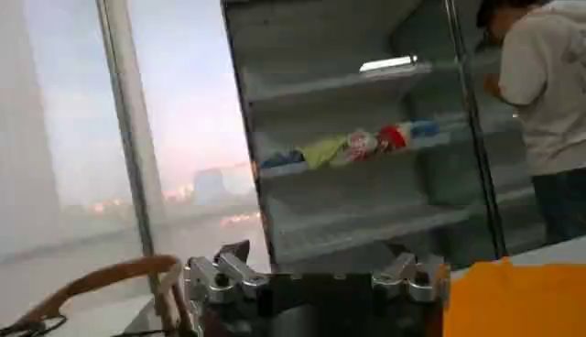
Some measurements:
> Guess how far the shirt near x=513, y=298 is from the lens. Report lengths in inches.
18.6 in.
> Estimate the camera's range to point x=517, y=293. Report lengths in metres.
0.485 m.
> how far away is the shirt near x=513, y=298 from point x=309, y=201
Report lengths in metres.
1.205 m.
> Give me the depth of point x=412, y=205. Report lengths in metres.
1.698 m.
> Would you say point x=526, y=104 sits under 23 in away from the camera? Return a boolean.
False
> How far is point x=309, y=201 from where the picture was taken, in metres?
1.648 m.
